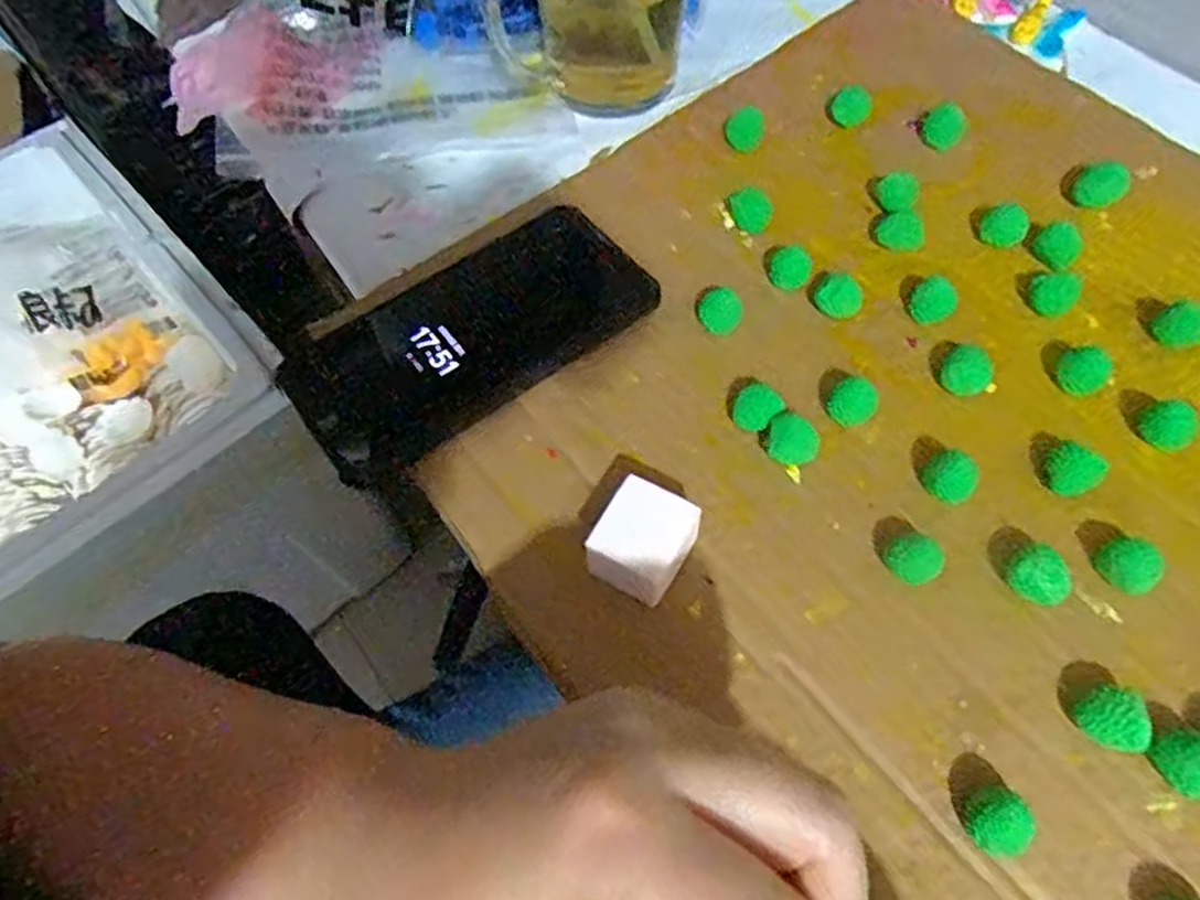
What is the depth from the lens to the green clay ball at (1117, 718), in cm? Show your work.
Opposite edges: (1071, 718), (1151, 718)
True size across the view ≈ 2.6 cm
Size in pixels = 1151 - 1071 = 80 px
Focal length ≈ 770 px
Distance = focal length · true size / size in pixels = 770 · 2.6 / 80 = 25.0 cm
